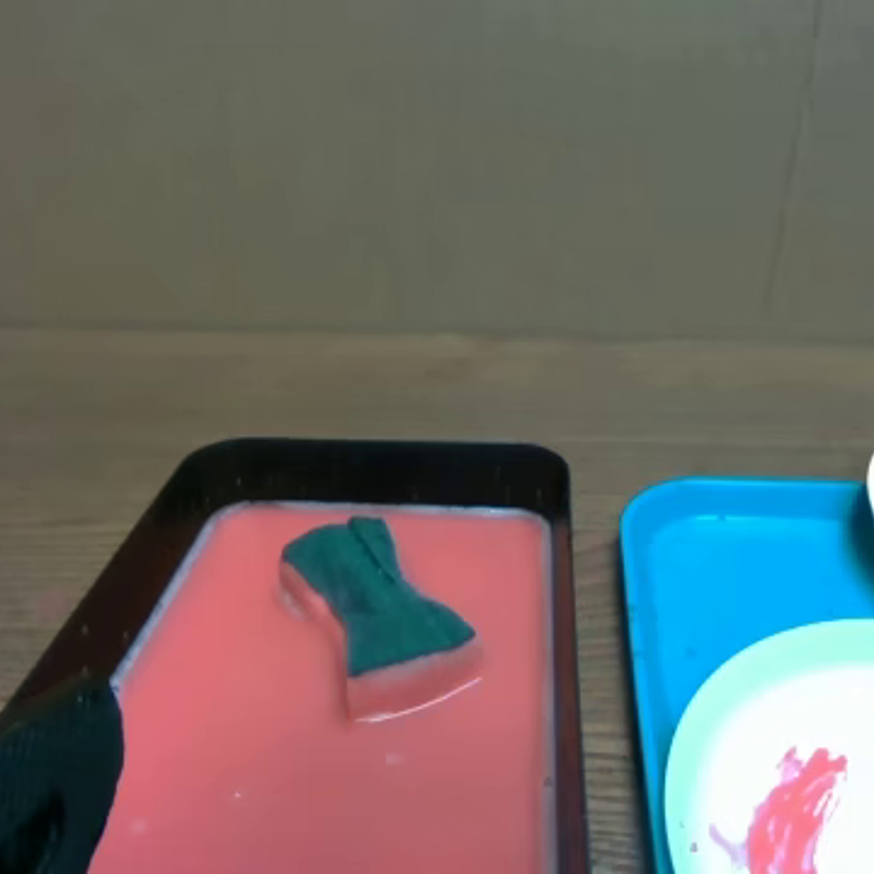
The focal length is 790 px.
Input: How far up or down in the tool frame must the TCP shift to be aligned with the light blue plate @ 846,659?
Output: 13.8 cm down
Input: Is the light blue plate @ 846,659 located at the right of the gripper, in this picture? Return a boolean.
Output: True
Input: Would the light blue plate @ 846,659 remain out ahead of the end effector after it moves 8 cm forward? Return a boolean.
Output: True
